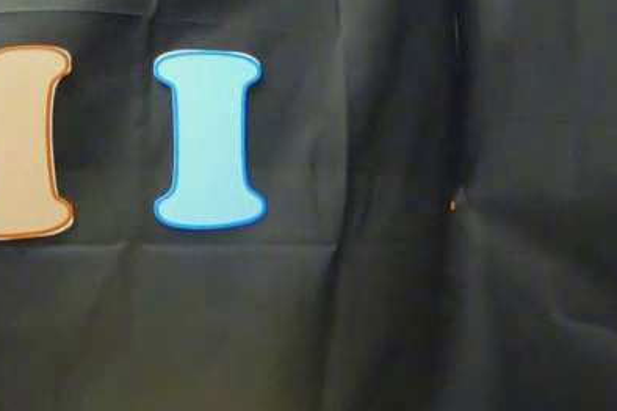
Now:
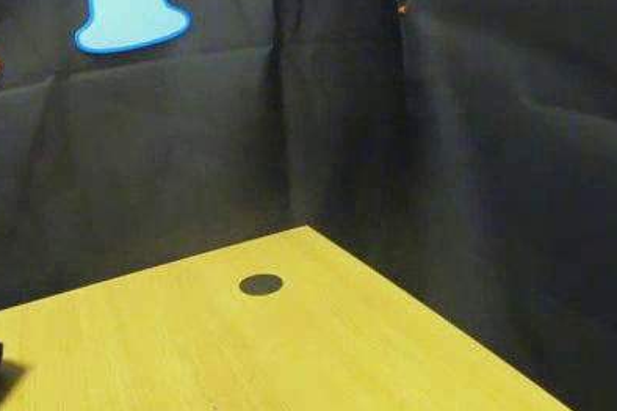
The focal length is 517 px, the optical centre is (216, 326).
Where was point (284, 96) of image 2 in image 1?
[336, 291]
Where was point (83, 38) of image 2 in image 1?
[162, 208]
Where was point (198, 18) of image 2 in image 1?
[273, 206]
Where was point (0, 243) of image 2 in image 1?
[41, 395]
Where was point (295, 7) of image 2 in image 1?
[362, 202]
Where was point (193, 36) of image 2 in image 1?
[265, 226]
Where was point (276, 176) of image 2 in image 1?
[314, 379]
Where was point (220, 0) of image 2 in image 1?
[297, 189]
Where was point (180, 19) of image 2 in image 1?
[257, 205]
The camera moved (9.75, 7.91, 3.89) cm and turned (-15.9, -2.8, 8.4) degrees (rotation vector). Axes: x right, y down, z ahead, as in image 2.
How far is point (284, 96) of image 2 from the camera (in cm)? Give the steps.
In image 1: (336, 291)
Lens distortion: too large to triangulate
Depth by eye ≈ 68.3 cm
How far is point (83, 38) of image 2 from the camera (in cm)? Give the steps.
In image 1: (162, 208)
Lens distortion: too large to triangulate
Depth by eye ≈ 57.8 cm
